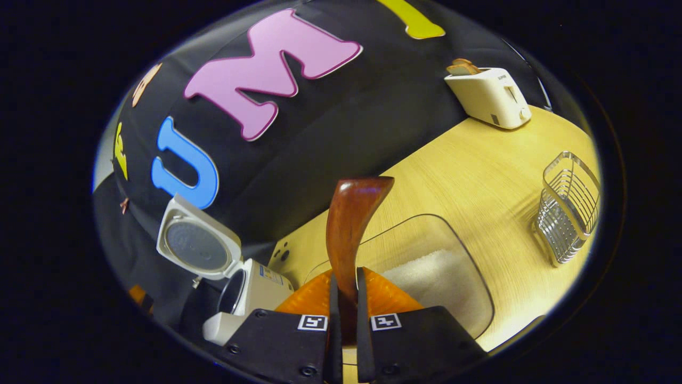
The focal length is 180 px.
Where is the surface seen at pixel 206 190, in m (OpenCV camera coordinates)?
(-0.414, -0.022, 0.398)

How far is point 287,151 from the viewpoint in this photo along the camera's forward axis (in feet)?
1.298

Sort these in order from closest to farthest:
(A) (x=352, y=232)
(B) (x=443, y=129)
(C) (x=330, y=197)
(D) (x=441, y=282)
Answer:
(A) (x=352, y=232), (D) (x=441, y=282), (B) (x=443, y=129), (C) (x=330, y=197)

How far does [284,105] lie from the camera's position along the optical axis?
30.7 centimetres

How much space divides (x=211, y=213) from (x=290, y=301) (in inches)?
21.78

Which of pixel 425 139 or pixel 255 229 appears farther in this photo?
pixel 255 229

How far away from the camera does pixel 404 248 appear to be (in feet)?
0.916

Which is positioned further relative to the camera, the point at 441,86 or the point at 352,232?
the point at 441,86

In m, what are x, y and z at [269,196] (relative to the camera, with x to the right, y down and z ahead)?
(-0.227, -0.002, 0.493)

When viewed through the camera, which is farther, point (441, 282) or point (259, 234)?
point (259, 234)

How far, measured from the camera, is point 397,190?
415 millimetres

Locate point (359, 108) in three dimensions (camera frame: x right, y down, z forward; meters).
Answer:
(0.039, -0.233, 0.342)

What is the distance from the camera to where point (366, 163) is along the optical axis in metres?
0.464

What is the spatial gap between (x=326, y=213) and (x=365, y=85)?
465mm

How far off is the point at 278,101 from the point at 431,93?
0.374 m

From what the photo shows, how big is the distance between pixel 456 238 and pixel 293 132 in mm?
411

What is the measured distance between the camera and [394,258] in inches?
10.86

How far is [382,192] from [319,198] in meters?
0.463

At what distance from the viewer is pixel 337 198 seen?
3.36 inches

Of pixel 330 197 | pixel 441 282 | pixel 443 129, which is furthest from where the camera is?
pixel 330 197

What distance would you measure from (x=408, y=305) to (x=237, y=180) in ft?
1.638

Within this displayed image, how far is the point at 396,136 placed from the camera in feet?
1.334

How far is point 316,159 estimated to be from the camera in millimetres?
431
